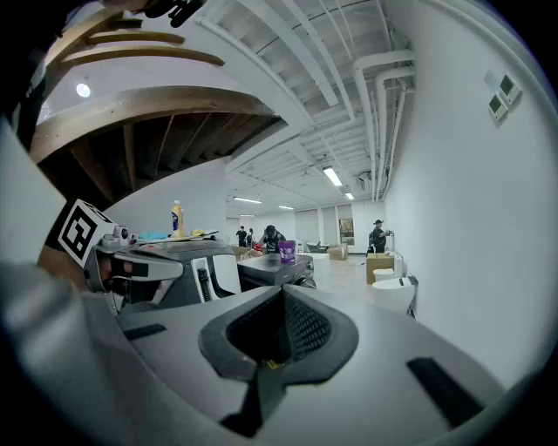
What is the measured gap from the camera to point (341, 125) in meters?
1.26

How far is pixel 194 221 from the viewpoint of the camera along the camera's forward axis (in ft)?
5.55

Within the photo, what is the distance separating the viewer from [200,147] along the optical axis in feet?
4.13

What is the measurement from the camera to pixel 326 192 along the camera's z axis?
4840mm

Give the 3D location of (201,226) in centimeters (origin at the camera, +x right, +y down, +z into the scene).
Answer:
(-119.1, 6.5, 178.6)

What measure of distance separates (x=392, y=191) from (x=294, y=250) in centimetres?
338.5

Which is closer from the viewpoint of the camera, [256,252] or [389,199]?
[256,252]

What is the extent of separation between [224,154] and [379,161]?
2.77 m

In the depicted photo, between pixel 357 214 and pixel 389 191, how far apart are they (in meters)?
1.65

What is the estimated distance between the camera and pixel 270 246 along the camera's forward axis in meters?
2.45

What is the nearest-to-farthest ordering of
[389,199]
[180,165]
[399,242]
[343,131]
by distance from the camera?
[180,165] → [343,131] → [399,242] → [389,199]

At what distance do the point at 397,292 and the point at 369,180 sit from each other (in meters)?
2.98

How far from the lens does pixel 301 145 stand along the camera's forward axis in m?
2.18

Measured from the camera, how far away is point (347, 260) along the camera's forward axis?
16.631ft

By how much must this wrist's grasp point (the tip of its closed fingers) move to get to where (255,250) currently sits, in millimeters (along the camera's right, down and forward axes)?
(-325, 290, 1477)

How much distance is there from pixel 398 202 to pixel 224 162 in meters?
3.72

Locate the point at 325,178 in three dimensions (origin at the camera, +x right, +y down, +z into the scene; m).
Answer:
(1.128, -1.153, 3.232)

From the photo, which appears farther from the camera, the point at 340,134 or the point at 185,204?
the point at 340,134

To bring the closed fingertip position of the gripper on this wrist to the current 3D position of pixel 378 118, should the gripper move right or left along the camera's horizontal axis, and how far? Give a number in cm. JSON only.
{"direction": "right", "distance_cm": 111.3}

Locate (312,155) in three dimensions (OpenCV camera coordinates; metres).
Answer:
(0.629, -1.386, 2.516)

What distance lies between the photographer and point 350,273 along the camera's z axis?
140.07 inches

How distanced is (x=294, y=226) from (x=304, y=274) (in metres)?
5.00

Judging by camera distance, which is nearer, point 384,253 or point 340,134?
point 340,134

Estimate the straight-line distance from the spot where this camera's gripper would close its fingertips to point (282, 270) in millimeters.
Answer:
811

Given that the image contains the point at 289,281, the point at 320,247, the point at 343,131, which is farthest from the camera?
the point at 320,247

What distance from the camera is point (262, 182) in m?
3.73

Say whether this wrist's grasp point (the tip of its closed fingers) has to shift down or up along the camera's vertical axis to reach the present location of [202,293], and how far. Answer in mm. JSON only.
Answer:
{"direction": "down", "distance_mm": 271}
